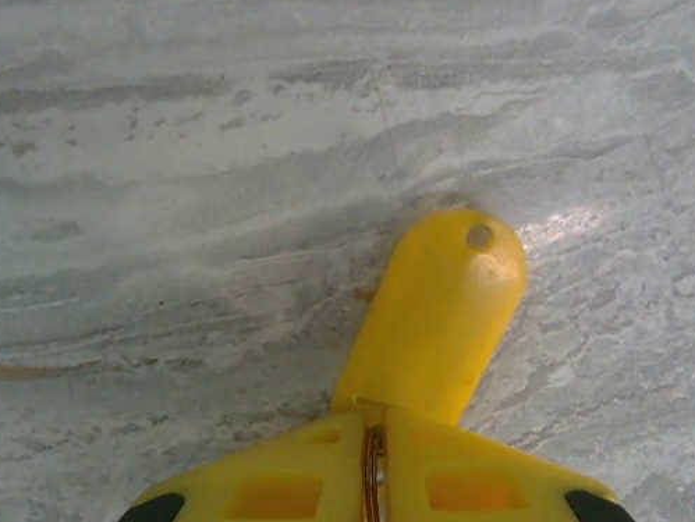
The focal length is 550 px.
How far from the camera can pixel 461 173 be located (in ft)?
0.278

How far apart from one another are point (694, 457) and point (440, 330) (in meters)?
0.072

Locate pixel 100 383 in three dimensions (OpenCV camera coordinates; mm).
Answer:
(-39, 19, 88)

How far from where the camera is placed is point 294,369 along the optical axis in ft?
0.302

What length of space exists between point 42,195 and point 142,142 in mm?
16

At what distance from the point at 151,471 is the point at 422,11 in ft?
0.280

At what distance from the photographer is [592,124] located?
8.5 centimetres

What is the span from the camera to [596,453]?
10.9 centimetres

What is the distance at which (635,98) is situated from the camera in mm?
84

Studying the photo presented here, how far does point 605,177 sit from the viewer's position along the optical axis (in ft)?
0.291

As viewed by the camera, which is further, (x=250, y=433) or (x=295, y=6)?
(x=250, y=433)

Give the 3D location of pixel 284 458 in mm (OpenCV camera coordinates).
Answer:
(-8, 26, 74)

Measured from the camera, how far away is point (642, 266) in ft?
0.315

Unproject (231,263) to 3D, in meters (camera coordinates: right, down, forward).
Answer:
(-0.018, 0.000, 0.084)

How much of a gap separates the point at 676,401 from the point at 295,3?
4.05 inches

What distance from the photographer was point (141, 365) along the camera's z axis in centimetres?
8.8

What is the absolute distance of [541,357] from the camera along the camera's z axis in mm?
99

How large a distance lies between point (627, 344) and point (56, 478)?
4.03 inches

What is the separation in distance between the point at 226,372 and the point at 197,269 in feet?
0.060
